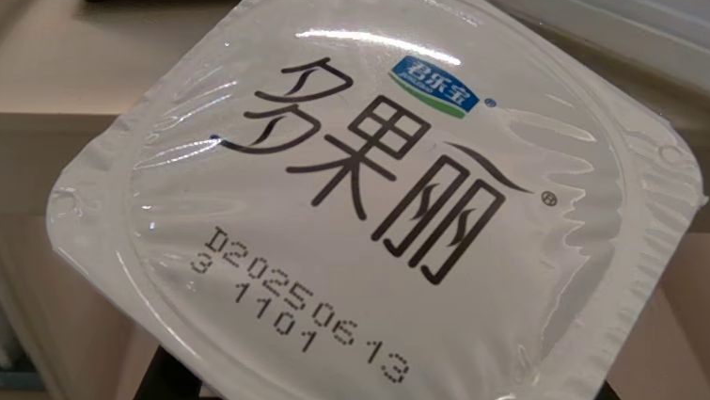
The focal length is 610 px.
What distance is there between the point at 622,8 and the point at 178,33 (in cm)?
33.0

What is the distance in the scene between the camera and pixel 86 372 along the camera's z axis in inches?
27.19

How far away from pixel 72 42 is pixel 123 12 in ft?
0.21

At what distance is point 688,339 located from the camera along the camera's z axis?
0.94m

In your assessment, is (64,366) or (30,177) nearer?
(30,177)

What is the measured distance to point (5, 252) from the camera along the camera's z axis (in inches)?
20.23

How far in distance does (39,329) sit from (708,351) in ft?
2.85

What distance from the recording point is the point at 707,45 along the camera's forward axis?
1.367 ft

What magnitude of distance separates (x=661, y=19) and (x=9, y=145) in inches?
17.90

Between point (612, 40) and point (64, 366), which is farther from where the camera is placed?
point (64, 366)

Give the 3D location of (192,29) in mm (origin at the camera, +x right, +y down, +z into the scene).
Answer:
(-135, -139, 508)

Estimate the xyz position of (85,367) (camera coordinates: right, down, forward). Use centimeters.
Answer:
(-31.5, 19.5, 68.4)

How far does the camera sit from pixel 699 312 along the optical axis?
915 mm

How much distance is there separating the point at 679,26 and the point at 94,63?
0.41 m

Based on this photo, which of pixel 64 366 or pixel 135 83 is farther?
pixel 64 366

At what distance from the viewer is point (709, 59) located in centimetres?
41.5

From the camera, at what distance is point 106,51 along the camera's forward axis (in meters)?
0.47

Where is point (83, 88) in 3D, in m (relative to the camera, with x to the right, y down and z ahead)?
(-0.195, -0.080, 0.434)

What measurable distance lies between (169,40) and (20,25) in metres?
0.13

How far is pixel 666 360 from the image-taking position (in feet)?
2.98

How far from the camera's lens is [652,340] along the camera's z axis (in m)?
0.93
